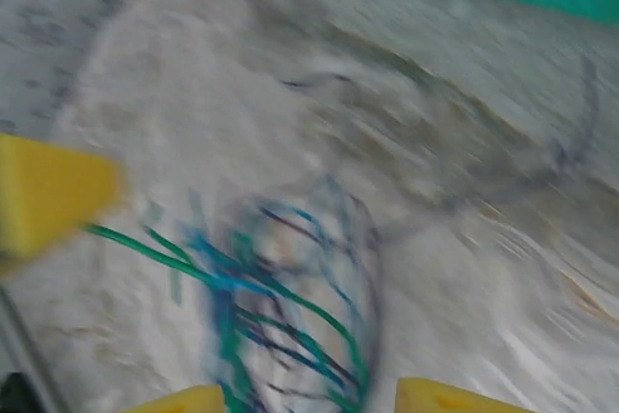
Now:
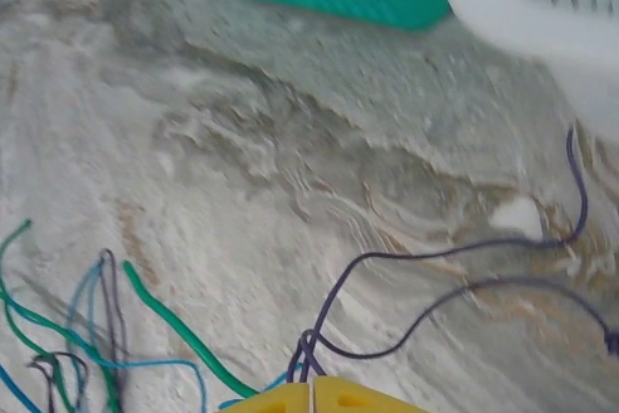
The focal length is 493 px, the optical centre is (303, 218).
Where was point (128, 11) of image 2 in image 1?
out of view
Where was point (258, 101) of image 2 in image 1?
[416, 103]
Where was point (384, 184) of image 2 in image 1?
[569, 222]
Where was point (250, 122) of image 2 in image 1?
[408, 128]
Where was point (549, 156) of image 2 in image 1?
out of view
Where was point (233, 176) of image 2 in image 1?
[387, 189]
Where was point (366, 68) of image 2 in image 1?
[551, 70]
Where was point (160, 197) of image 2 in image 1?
[310, 203]
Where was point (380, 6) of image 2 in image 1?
[581, 2]
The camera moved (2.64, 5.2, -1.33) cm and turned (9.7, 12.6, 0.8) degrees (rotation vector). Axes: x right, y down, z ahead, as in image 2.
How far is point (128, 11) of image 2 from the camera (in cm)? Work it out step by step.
In image 1: out of view, so can't triangulate
Estimated depth ~ 37.9 cm
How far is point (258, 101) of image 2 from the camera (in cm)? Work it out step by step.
In image 1: (416, 103)
Lens distortion: small
With the camera's turn undone = (416, 103) rotated by (-9.7, -12.6, -0.8) degrees = (303, 190)
Parallax in y = 190 - 101 = 89 px
Pixels from centre = 190 - 218 = -28 px
Depth = (focal length * move down - pixels from centre * move ahead) / parallax = (493 * 5.2 - (-28) * (-1.33)) / 89 = (2563.6 - 37.24) / 89 = 2526.36 / 89 = 28.4 cm
